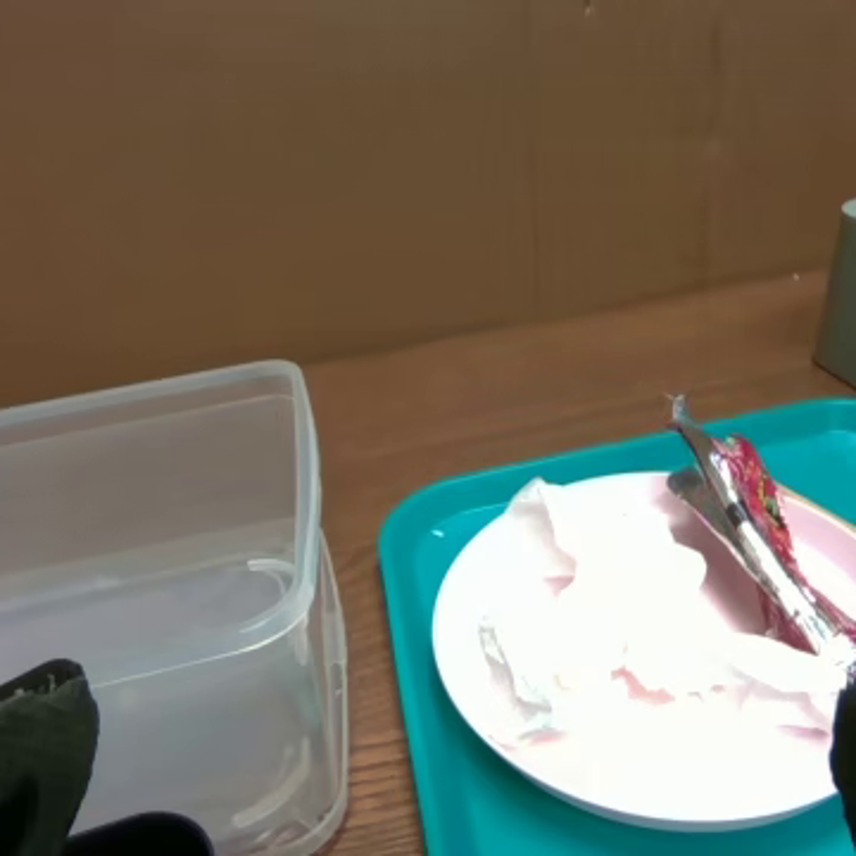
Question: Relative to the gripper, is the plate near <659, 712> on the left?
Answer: No.

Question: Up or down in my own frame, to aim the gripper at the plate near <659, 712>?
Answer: Down.

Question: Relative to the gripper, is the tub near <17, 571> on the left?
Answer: Yes.

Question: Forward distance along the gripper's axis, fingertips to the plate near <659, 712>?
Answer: 134 millimeters.

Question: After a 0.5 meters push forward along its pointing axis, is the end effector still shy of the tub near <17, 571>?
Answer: No.

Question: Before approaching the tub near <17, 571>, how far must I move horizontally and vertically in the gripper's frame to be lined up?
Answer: Left: 222 millimeters and down: 156 millimeters.

